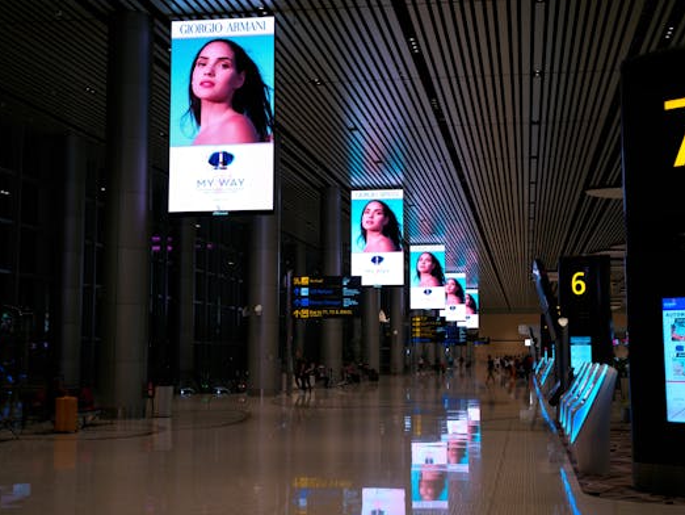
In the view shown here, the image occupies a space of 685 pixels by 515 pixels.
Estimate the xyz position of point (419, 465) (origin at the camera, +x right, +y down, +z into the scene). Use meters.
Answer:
(0.91, 2.47, 10.48)

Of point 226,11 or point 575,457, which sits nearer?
point 575,457

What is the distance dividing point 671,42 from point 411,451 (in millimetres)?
11201

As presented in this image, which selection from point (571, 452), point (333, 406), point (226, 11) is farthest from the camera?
point (333, 406)

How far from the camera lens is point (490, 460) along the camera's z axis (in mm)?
11061

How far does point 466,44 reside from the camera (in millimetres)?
18094

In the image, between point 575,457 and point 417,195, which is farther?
point 417,195

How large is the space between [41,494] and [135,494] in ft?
3.05

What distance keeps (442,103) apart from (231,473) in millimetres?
14641

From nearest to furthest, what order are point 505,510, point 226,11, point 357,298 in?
point 505,510 → point 226,11 → point 357,298

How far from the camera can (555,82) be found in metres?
20.5

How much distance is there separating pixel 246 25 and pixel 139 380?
802 centimetres

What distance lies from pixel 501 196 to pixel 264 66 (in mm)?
22581

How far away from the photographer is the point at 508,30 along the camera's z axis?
676 inches

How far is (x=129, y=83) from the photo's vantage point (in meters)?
18.2

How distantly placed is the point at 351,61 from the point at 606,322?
9.74 meters

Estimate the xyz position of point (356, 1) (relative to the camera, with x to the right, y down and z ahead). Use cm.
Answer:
(26, -472, 1621)

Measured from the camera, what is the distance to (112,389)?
18043 mm

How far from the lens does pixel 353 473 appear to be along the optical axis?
9.79 metres

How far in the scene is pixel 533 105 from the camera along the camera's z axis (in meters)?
22.4

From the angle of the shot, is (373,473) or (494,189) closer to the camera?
(373,473)

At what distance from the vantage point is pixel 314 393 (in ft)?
102

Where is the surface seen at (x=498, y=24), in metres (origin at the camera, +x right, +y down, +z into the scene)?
(3.01, -4.51, 16.87)
